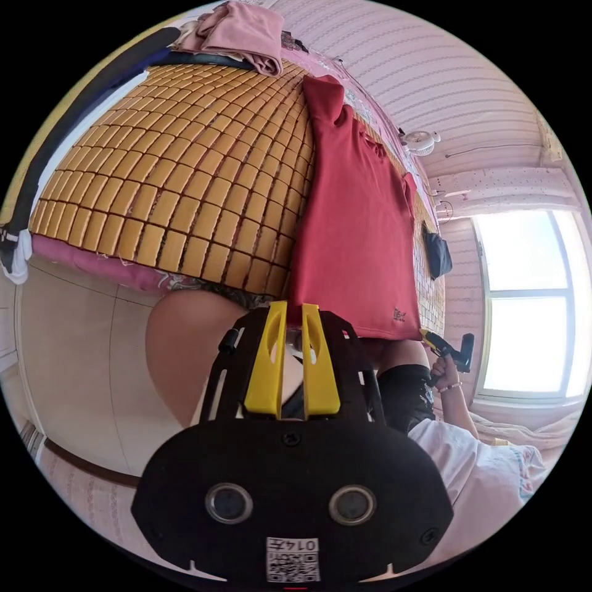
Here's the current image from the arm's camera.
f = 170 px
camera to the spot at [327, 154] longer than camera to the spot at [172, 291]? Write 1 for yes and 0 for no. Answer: 1
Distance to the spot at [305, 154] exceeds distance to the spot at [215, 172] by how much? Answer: Roughly 3.3 in farther from the camera.
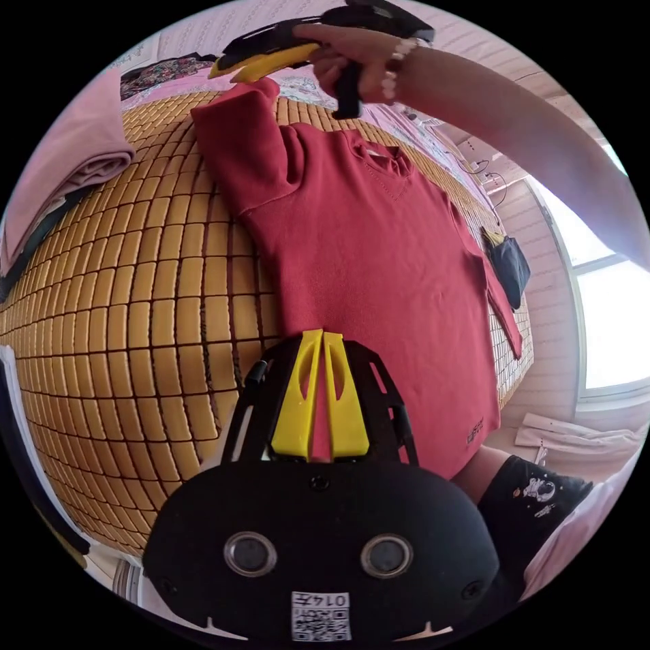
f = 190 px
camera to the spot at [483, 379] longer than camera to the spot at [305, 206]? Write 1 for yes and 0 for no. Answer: 1
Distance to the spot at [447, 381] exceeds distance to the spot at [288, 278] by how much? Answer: Roughly 3.6 in farther from the camera.
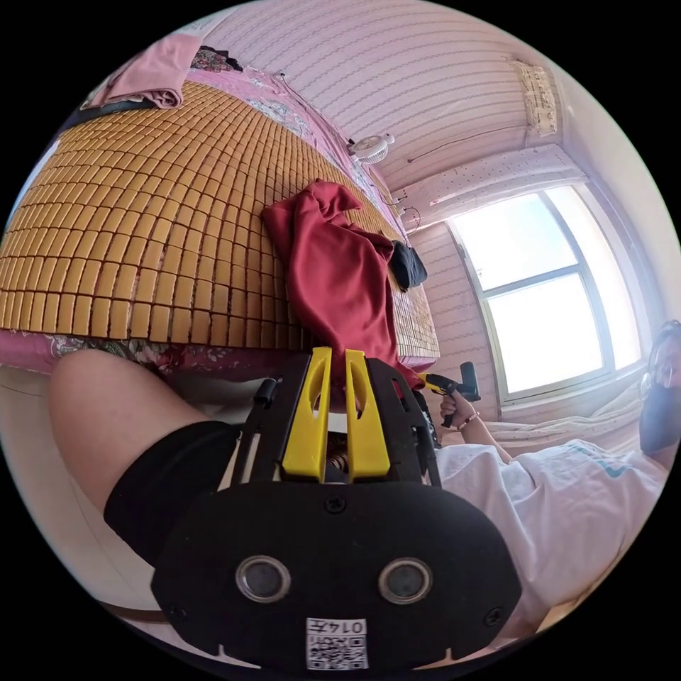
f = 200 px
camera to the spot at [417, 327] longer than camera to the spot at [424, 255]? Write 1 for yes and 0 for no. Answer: 0
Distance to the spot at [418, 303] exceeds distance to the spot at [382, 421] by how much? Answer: Roughly 39.3 in farther from the camera.
